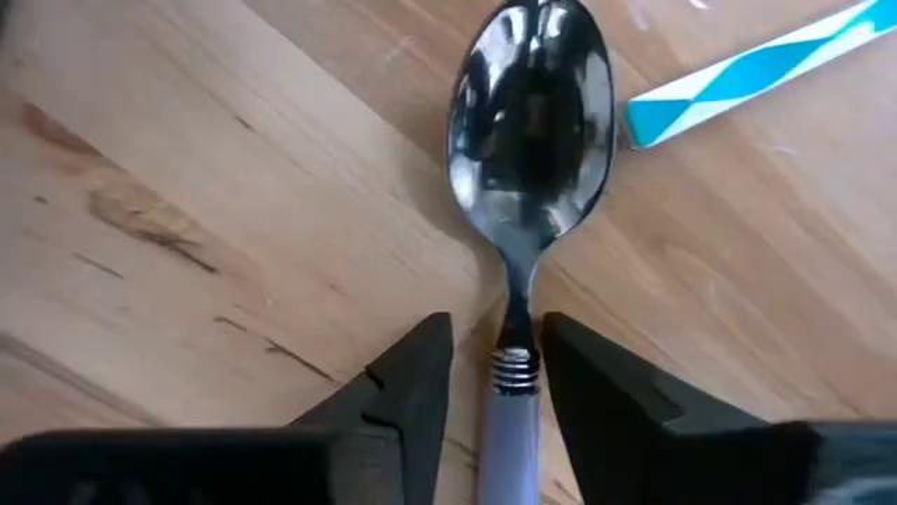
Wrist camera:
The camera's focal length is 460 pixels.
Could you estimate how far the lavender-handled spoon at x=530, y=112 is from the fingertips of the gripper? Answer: About 51 mm straight-line.
